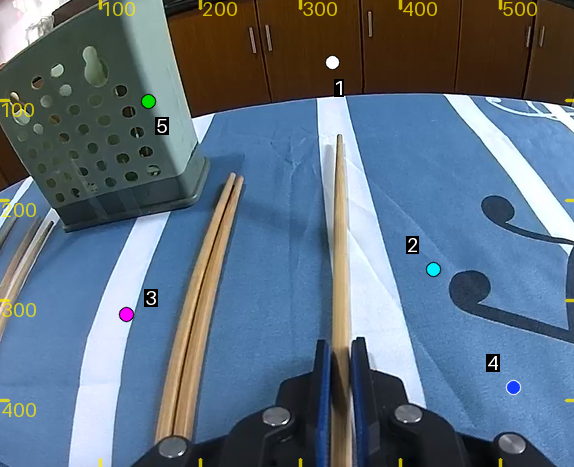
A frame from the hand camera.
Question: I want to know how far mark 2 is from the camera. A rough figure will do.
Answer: 15 centimetres.

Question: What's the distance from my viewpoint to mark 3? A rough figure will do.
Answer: The camera is 16 centimetres from mark 3.

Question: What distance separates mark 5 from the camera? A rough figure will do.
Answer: Mark 5 sits about 16 centimetres away.

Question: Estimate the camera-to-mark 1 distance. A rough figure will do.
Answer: Depth: 117 centimetres.

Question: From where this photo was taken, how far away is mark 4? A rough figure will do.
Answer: 10 centimetres, roughly.

